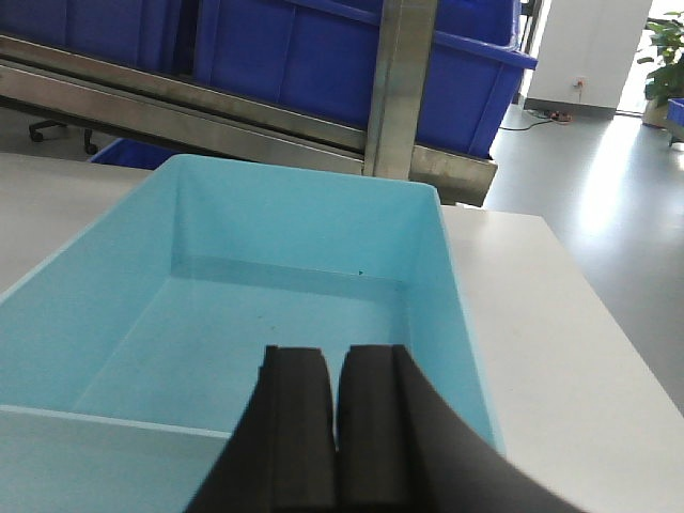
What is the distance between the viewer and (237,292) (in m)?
0.48

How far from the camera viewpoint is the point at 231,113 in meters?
0.77

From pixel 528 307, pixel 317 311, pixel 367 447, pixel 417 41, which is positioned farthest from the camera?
pixel 417 41

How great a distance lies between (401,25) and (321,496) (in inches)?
25.54

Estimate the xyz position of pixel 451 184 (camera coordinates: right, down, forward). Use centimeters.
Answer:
(15.4, -7.7, 73.1)

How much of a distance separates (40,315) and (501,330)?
14.70 inches

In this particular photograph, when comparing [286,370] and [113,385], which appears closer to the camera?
[286,370]

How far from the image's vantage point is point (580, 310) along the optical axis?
0.53 m

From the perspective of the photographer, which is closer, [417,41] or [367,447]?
[367,447]

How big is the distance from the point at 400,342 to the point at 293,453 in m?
0.37

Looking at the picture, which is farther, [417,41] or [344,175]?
[417,41]

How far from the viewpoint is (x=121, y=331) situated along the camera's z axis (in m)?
0.40

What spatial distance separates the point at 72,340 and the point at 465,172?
537 mm

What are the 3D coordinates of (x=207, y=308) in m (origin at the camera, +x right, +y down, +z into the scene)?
(-0.114, 0.059, 0.455)

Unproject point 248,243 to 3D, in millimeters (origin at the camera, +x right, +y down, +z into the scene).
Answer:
(-90, 3, 518)

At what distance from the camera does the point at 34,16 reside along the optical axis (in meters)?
0.74

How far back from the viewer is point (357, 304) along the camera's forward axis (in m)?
0.48

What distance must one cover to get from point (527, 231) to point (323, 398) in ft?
2.14

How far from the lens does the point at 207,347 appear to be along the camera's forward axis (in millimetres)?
408

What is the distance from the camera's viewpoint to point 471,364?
0.896 ft

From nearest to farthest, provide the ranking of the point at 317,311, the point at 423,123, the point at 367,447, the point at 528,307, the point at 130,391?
the point at 367,447 < the point at 130,391 < the point at 317,311 < the point at 528,307 < the point at 423,123

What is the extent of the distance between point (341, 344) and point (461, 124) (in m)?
0.42

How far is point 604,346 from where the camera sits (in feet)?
1.57
